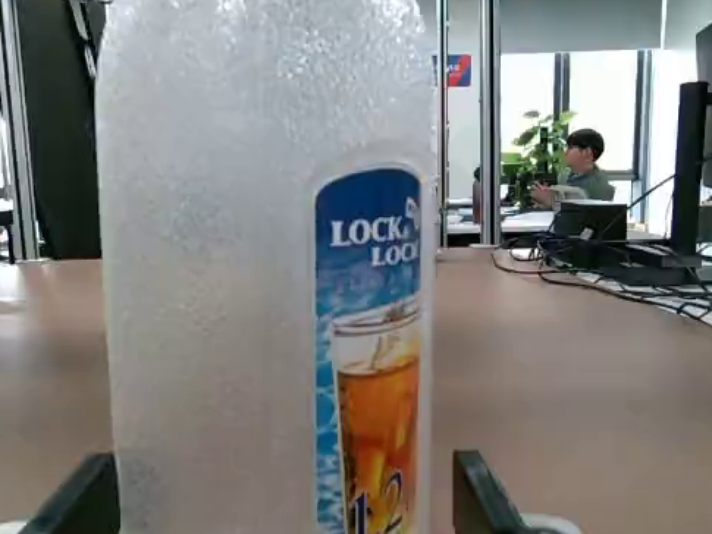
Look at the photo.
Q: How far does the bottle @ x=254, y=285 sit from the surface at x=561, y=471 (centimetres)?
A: approximately 29 cm
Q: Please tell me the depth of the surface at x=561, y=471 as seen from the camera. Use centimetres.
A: approximately 34 cm
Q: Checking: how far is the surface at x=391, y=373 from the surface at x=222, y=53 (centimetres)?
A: approximately 8 cm
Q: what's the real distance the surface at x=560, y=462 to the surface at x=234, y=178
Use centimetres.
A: approximately 31 cm
